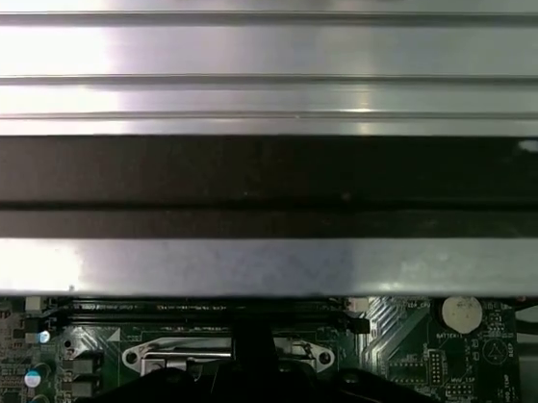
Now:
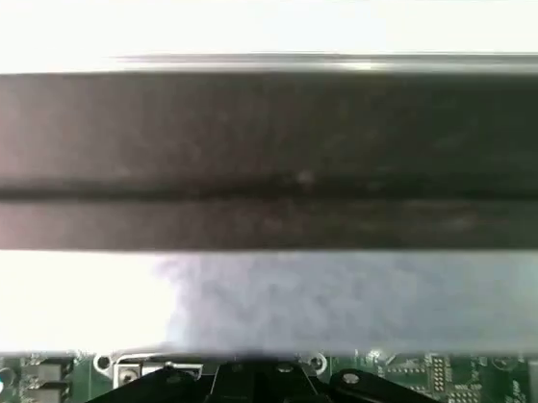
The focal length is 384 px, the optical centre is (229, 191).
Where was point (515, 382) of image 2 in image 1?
[505, 376]
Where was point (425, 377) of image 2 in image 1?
[424, 371]
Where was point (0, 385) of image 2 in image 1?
[38, 378]
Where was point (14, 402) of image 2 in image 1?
[49, 394]
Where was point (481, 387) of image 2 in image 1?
[475, 379]
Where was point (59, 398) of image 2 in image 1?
[91, 390]
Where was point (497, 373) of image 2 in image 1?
[488, 367]
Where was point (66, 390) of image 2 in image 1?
[97, 383]
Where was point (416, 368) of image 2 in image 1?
[415, 363]
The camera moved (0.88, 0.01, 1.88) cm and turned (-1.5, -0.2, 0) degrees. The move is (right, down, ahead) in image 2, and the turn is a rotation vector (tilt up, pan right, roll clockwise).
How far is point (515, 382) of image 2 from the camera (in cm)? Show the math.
Same point in image 1: (505, 376)
Lens distortion: small
Without the rotation = (505, 376) rotated by (1.5, 0.2, 0) degrees = (504, 364)
Disparity in y = 364 - 382 = -18 px
Pixels from centre = 364 - 191 = 173 px
Depth = (focal length · move down - pixels from centre · move ahead) / disparity = (384 · 0.01 - 173 · 1.88) / (-18) = (3.84 - 325.24) / (-18) = -321.4 / (-18) = 17.9 cm
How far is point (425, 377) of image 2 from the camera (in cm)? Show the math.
Same point in image 1: (424, 371)
Lens distortion: small
Without the rotation = (424, 371) rotated by (1.5, 0.2, 0) degrees = (423, 359)
Disparity in y = 359 - 377 = -18 px
Pixels from centre = 359 - 191 = 168 px
Depth = (focal length · move down - pixels from centre · move ahead) / disparity = (384 · 0.01 - 168 · 1.88) / (-18) = (3.84 - 315.84) / (-18) = -312 / (-18) = 17.3 cm
